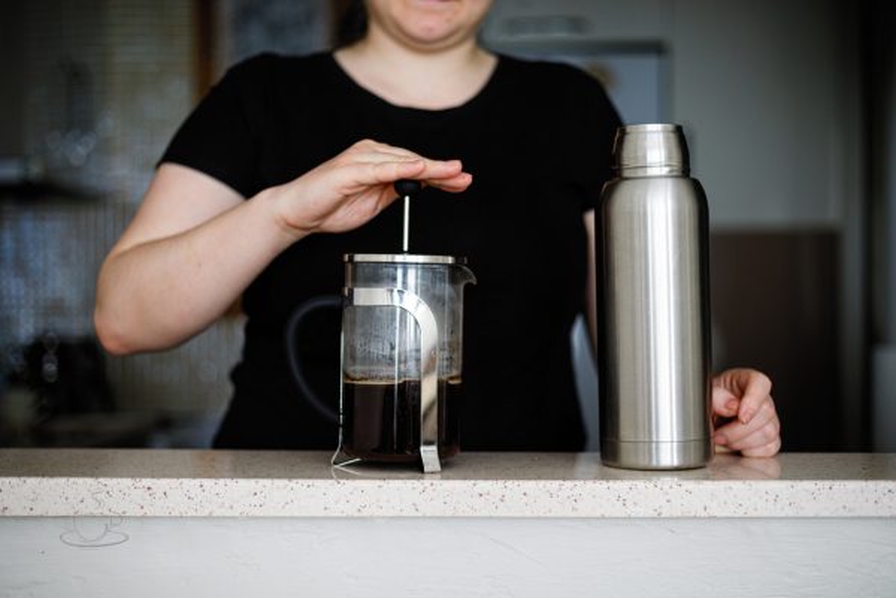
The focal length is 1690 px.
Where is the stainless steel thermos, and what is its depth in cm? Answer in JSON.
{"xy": [654, 307], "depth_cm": 136.0}
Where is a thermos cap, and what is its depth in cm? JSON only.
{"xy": [650, 150], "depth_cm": 136.7}
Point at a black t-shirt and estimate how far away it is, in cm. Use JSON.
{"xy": [480, 224], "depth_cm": 186.0}
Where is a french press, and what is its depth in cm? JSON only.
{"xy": [397, 355], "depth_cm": 137.7}
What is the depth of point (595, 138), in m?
1.93
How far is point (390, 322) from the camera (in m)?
1.38
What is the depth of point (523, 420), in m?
1.87
